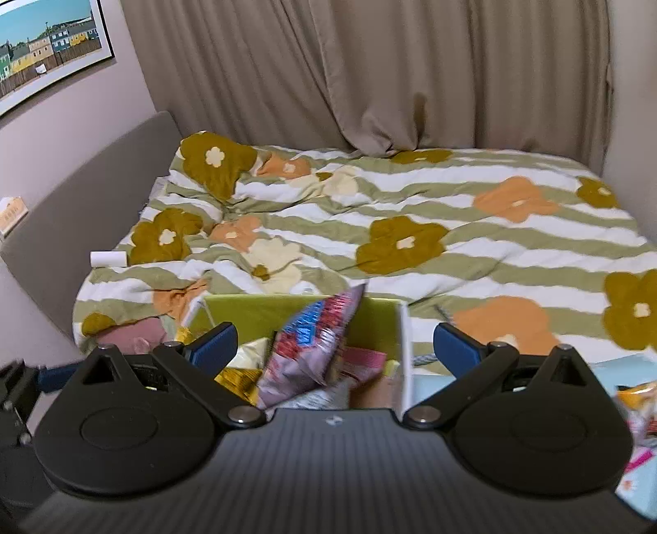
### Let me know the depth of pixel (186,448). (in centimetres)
4.3 centimetres

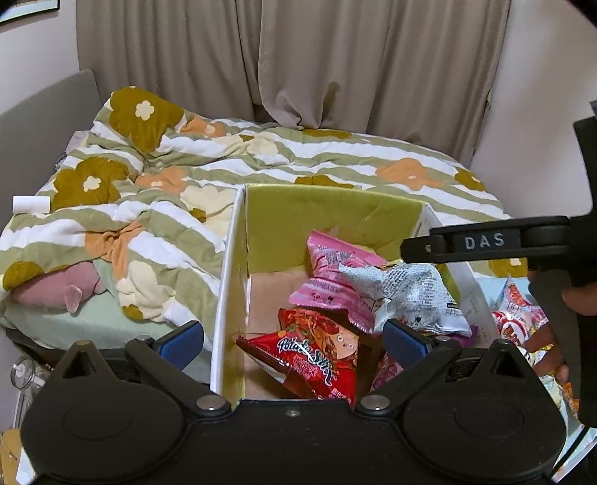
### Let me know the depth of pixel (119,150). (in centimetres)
80.2 centimetres

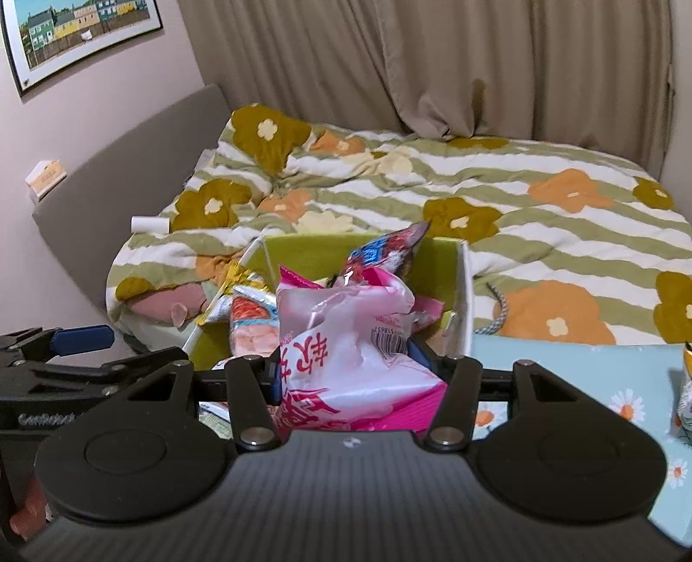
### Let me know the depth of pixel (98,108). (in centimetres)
83.7 centimetres

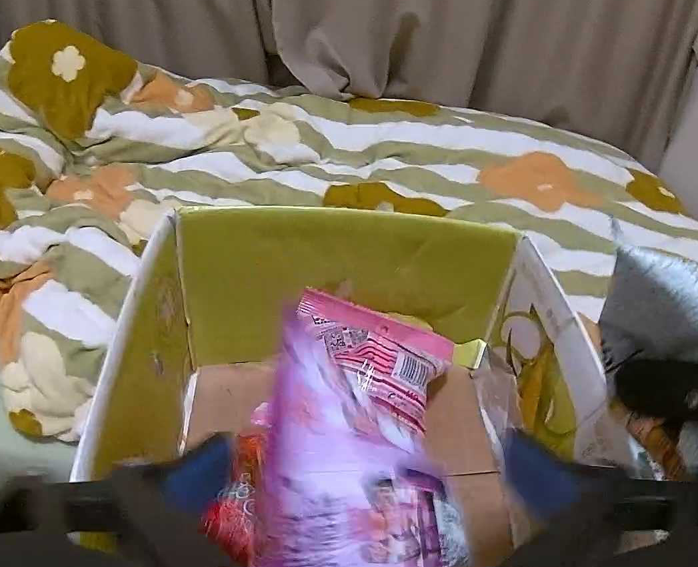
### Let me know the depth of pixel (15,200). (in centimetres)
70.6 centimetres

